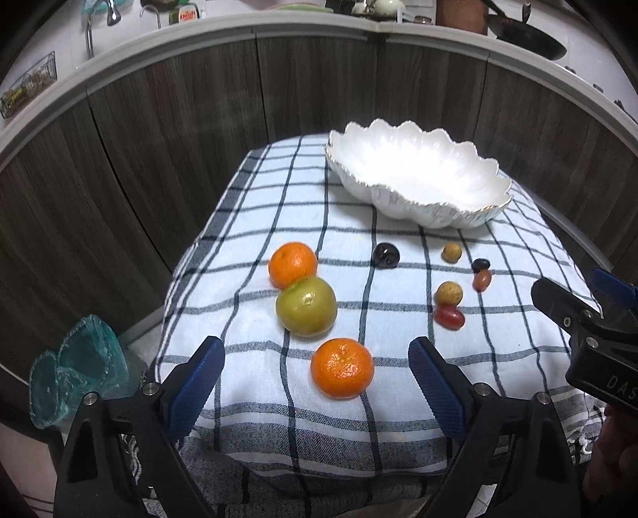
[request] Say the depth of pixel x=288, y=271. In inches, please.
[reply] 8.3 inches
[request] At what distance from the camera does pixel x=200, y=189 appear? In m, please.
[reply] 0.554 metres
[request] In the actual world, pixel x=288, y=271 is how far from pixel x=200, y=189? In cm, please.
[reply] 48.5 centimetres
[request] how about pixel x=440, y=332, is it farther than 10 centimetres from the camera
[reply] yes
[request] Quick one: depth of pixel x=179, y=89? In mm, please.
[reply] 355 millimetres
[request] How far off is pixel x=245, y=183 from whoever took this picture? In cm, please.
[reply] 36.1 centimetres
